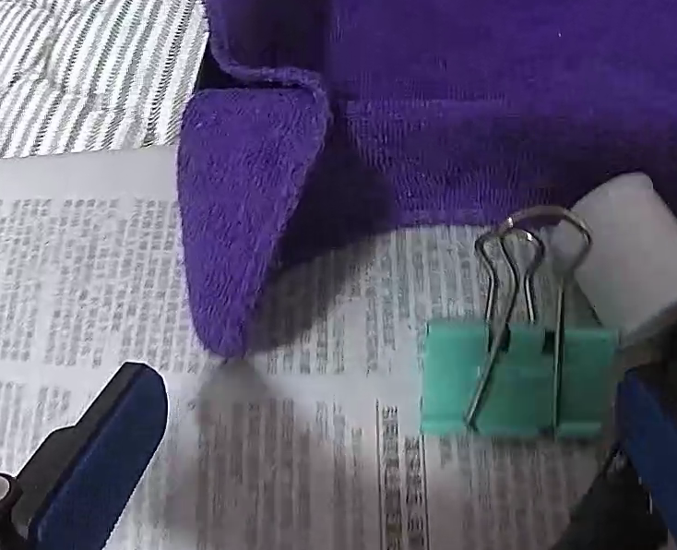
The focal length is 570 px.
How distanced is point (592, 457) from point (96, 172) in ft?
0.527

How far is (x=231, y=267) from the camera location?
0.392 feet

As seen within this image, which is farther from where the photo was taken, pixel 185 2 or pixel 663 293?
pixel 185 2

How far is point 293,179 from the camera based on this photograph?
0.114 meters

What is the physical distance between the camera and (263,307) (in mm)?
142

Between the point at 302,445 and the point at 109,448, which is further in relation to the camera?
the point at 302,445

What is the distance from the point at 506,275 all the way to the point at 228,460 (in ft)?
0.267

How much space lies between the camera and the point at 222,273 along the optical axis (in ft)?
0.395

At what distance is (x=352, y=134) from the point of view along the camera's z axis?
0.391 feet

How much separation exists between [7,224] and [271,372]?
0.332 ft

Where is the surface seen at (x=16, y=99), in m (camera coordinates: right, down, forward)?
(-0.134, -0.067, 0.197)

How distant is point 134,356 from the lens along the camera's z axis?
0.454 ft

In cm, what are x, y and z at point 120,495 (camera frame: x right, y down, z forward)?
(-4.1, 4.1, 9.5)

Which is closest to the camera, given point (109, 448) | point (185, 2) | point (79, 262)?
point (109, 448)

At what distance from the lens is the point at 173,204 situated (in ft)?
0.517

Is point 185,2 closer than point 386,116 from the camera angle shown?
No

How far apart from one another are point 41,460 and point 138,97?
0.142 m

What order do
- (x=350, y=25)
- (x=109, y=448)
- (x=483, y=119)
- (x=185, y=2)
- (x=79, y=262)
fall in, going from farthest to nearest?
1. (x=185, y=2)
2. (x=350, y=25)
3. (x=79, y=262)
4. (x=483, y=119)
5. (x=109, y=448)

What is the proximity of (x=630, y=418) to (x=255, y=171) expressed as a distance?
0.092 meters

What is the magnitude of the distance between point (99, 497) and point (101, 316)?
6.8 cm

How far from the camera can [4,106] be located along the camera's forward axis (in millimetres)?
195

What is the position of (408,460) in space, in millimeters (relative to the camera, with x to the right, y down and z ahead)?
(15, 42, 122)

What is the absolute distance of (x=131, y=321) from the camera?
0.470 feet
